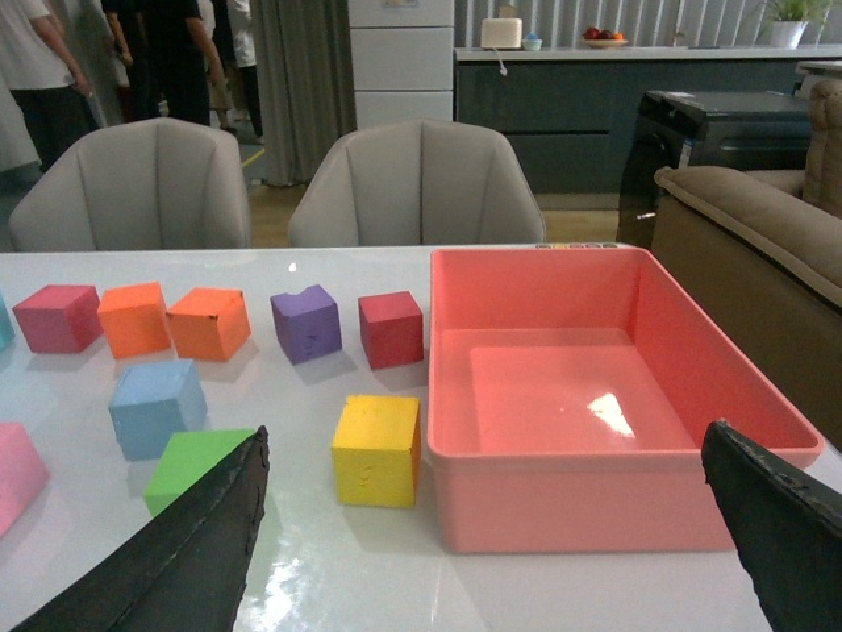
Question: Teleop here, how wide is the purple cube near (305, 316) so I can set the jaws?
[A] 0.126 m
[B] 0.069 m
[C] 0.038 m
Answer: [B]

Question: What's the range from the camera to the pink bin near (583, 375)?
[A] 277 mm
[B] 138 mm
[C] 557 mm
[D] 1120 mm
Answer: [C]

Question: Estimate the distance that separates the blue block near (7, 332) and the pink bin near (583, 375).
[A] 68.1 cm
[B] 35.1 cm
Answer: [A]

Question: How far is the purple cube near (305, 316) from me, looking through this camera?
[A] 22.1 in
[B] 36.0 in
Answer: [A]

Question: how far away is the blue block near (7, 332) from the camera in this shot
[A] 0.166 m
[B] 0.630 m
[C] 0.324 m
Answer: [B]

